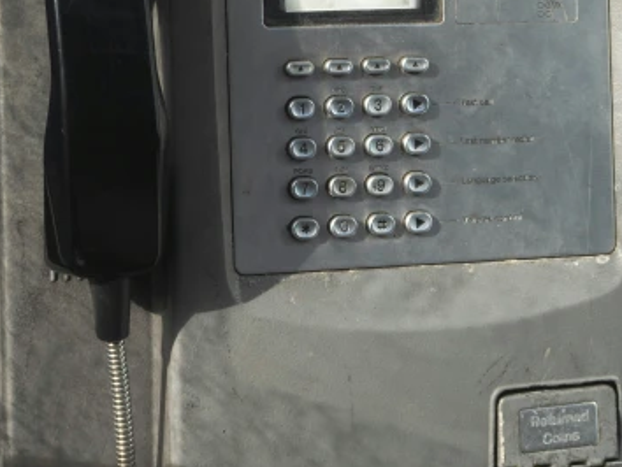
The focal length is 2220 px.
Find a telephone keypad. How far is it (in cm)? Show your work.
Location: (361, 148)
Edges: (355, 58), (361, 251)
Apparent size = √((361 − 355)² + (251 − 58)²) = 193 px
Real size ≈ 8.7 cm
Depth = focal length × real size ÷ apparent size = 2220 × 8.7 ÷ 193 = 100.1 cm
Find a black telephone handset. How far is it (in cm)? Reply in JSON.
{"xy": [95, 37], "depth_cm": 94.5}
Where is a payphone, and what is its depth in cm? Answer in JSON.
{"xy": [322, 79], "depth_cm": 99.8}
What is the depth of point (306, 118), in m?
0.994
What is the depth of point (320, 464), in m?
1.000
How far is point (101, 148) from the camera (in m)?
0.949
